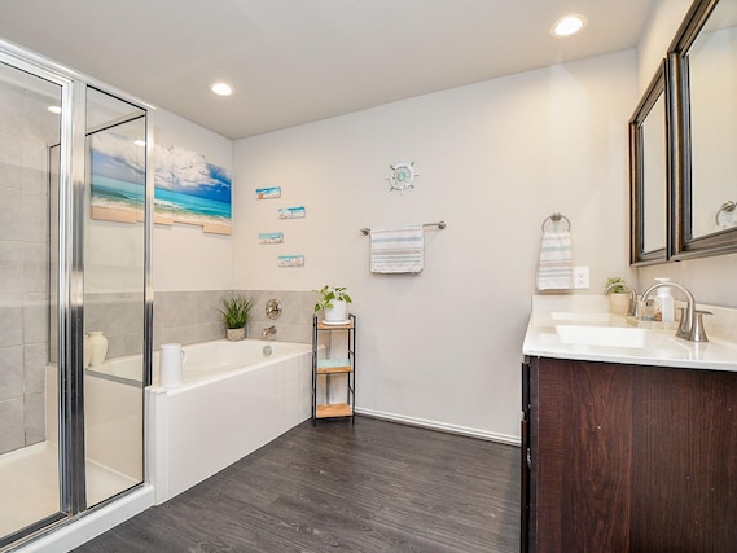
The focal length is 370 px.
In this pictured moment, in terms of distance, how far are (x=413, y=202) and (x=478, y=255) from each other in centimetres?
62

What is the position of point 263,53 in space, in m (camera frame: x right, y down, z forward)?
(-0.64, -1.35, 2.23)

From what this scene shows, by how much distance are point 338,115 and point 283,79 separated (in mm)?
660

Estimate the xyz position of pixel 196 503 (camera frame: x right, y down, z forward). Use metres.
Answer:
(-0.84, 1.10, 1.77)

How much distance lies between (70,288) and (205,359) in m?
1.65

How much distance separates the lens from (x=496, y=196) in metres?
2.57

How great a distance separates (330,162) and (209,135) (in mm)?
1182

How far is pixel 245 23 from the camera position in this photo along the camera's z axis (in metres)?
1.95

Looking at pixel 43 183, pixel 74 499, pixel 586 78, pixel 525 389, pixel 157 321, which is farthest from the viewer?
pixel 157 321

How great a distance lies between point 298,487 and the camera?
192 cm

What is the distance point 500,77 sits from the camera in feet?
8.40

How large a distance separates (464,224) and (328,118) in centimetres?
148

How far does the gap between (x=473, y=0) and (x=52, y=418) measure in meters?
2.84

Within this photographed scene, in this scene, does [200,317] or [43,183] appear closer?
[43,183]

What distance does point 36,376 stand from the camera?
2031mm

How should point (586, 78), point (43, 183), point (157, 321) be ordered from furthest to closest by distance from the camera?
1. point (157, 321)
2. point (586, 78)
3. point (43, 183)

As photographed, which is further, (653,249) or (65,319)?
(653,249)

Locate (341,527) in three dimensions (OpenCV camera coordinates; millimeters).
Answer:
(-121, 1098, 1618)

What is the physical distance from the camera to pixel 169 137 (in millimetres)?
2923

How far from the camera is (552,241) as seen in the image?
234 cm

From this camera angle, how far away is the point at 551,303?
94.2 inches

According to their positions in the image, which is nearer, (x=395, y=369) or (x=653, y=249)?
(x=653, y=249)

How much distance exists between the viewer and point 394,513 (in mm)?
1730
